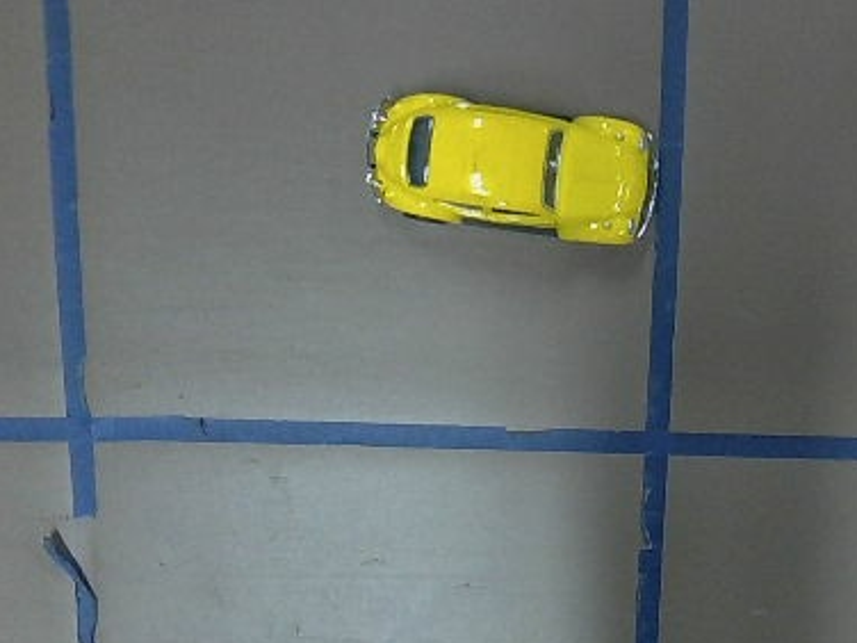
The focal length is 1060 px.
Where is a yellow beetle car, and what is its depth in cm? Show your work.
Position in the image: (450, 158)
Edge pixels: (367, 147), (653, 187)
Span in pixels = sqrt((653 - 367)^2 + (187 - 147)^2) = 289 px
Actual span ≈ 11.3 cm
Depth = focal length * actual span / span in pixels = 1060 * 11.3 / 289 = 41.4 cm
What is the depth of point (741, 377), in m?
0.446
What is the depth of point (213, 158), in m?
0.424
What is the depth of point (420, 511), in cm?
45.2
